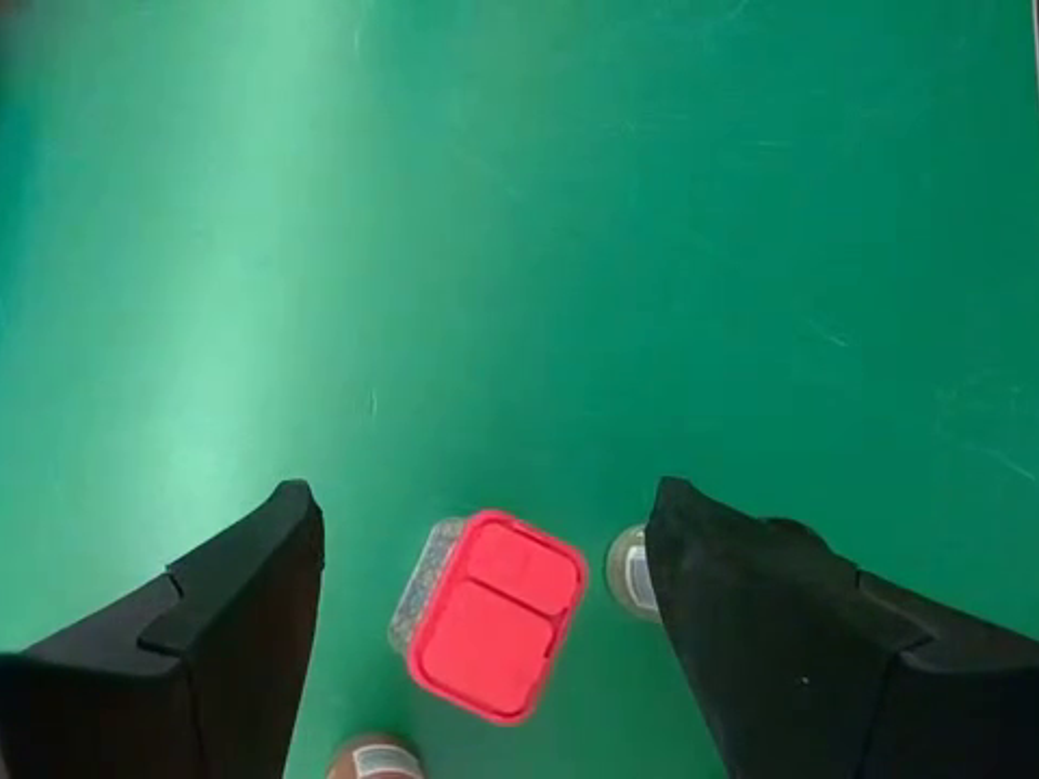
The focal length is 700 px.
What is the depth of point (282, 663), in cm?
8.2
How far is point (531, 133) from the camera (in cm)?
38.1
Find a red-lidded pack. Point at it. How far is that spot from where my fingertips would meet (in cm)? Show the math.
Where the fingertips would meet: pixel (483, 519), depth ~ 11.0 cm
Red-lidded pack: pixel (490, 617), depth ~ 24.0 cm
Forward = object depth - fingertip depth = 24.0 - 11.0 = 13.0 cm
Right of the fingertips ~ 1.5 cm
Down from the fingertips ~ 5.7 cm
Straight-line distance = sqrt(forward**2 + right**2 + down**2) = sqrt(13.0**2 + 1.5**2 + 5.7**2) = 14.3 cm
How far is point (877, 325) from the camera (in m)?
0.386
